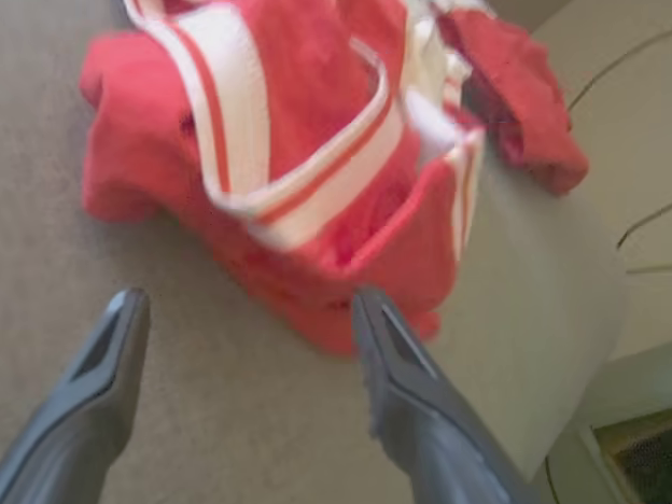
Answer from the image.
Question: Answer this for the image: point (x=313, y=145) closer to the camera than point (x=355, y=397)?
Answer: Yep

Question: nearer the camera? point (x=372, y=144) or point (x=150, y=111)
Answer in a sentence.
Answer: Of the two, point (x=372, y=144) and point (x=150, y=111), the one nearest the camera is point (x=150, y=111).

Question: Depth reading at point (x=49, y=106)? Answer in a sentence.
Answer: Point (x=49, y=106) appears at a camera distance of 15.2 centimetres.

